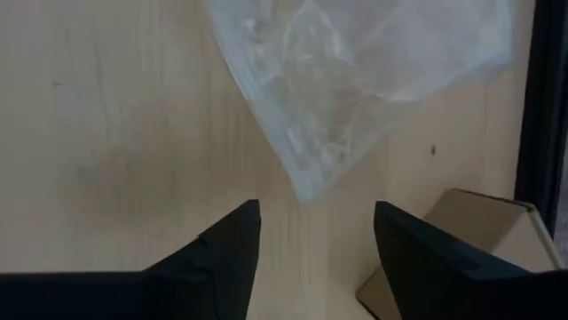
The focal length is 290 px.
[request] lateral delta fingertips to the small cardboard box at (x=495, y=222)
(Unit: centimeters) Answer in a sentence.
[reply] For the fingers to line up with the small cardboard box at (x=495, y=222), the hand should shift 11 centimeters to the right.
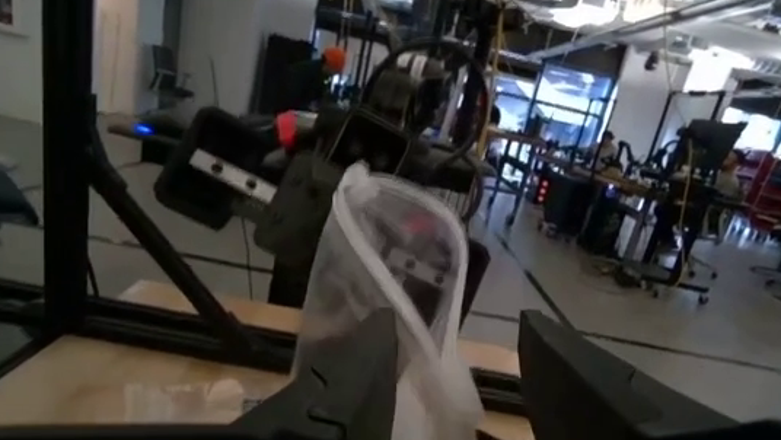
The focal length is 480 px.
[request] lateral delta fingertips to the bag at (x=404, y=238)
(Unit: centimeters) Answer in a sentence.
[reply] For the fingers to line up with the bag at (x=404, y=238), the hand should shift 1 centimeter to the left.
